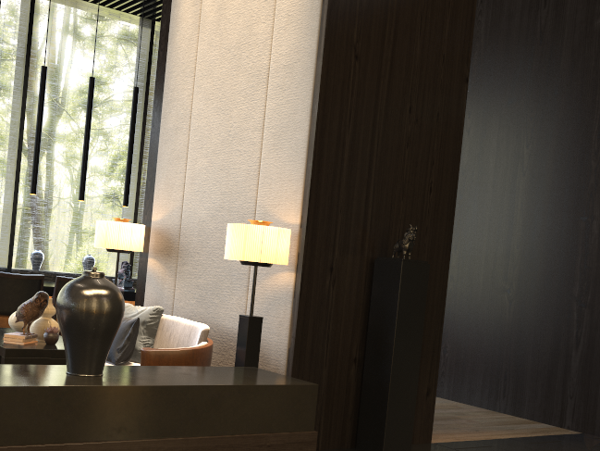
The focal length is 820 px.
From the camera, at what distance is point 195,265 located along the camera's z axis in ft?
19.1

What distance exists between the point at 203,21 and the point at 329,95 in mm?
1631

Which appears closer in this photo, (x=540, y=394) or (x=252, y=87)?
(x=252, y=87)

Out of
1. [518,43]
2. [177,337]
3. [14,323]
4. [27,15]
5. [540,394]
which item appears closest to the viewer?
[14,323]

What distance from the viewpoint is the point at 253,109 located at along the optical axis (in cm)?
546

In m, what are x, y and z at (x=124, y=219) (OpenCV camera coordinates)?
(-1.34, -0.04, 6.22)

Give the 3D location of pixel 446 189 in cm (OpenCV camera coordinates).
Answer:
(98, -24, 557)

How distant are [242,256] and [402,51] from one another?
1.73 meters

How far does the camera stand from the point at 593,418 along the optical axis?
21.6ft

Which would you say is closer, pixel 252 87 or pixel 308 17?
pixel 308 17

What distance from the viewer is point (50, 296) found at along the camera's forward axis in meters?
8.09

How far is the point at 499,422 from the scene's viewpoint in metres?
6.72

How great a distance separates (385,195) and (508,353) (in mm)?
2770

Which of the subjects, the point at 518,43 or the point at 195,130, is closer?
the point at 195,130

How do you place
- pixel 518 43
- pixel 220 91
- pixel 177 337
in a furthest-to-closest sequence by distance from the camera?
pixel 518 43 → pixel 220 91 → pixel 177 337

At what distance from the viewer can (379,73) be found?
517 cm

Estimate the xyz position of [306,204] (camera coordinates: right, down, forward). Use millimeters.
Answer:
(36, -124, 4877)

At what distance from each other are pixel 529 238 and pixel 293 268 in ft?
10.2

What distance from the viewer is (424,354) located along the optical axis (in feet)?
18.0

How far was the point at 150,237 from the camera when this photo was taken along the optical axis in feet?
21.1

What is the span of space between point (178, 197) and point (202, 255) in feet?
1.94

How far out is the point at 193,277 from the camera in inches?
230

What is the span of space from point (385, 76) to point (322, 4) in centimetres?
59
